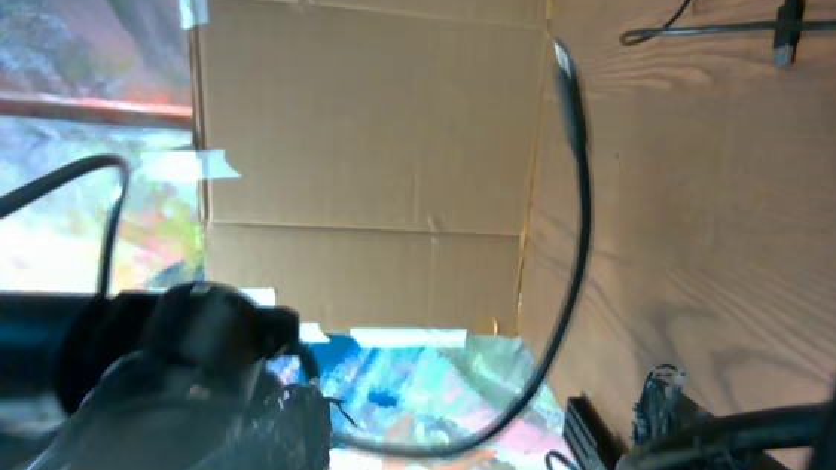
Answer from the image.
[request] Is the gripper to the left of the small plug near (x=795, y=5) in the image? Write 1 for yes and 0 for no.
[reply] 1
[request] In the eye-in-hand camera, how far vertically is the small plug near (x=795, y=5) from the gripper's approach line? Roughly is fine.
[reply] Around 9 cm up, I think.
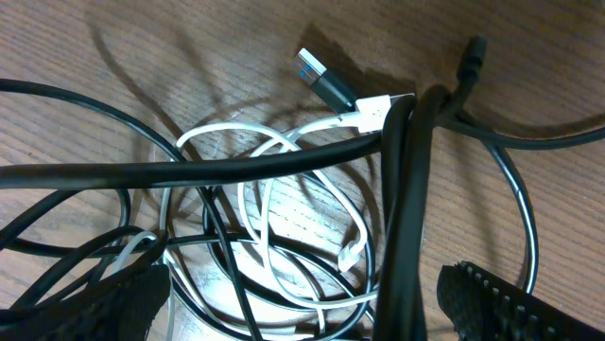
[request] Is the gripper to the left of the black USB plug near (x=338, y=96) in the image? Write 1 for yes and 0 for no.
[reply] 1
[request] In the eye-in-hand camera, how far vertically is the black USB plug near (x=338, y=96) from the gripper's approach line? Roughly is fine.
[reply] Around 4 cm up, I think.
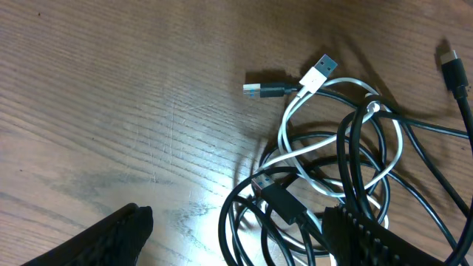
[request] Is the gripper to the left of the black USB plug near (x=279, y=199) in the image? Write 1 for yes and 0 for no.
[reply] 1
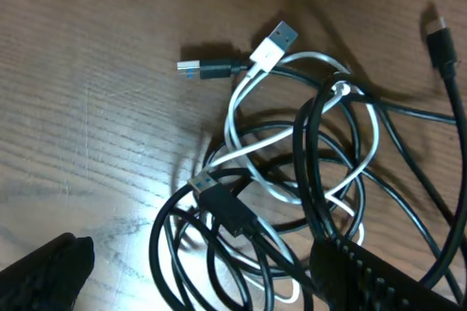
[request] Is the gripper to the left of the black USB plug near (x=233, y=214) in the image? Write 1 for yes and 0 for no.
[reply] 1
